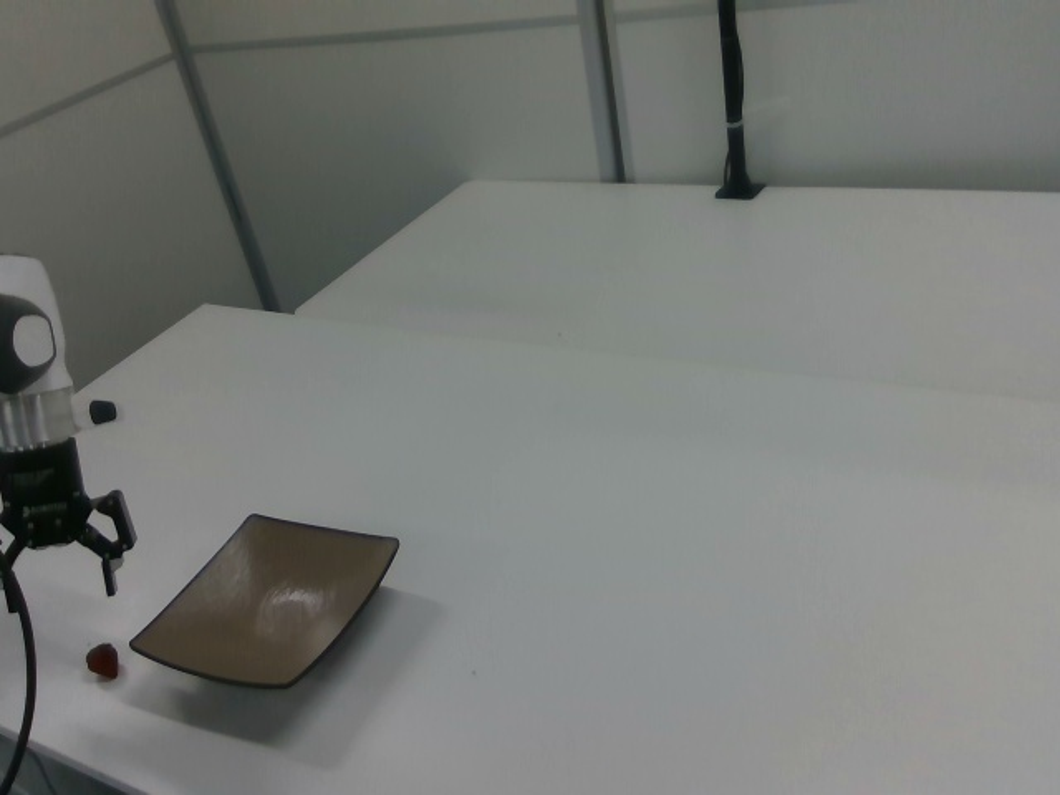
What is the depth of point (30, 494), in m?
0.967
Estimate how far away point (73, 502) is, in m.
1.002
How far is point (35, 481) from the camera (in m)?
0.967
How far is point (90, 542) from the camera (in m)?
1.005
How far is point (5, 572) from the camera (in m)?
0.994
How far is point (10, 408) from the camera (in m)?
0.947
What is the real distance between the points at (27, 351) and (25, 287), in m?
0.084
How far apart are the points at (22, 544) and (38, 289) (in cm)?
25.2
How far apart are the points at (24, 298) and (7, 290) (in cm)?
2.0
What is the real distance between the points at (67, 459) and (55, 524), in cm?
6.6
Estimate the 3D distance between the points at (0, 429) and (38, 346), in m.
0.103
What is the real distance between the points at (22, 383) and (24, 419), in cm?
6.7
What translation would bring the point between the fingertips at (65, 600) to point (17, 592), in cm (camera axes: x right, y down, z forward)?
-4.5, -1.0, -0.8
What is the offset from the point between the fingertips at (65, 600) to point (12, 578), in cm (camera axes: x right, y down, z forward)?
-4.5, -2.5, -1.8
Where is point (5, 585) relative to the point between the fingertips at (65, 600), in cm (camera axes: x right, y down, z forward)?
-4.7, -2.0, -2.6
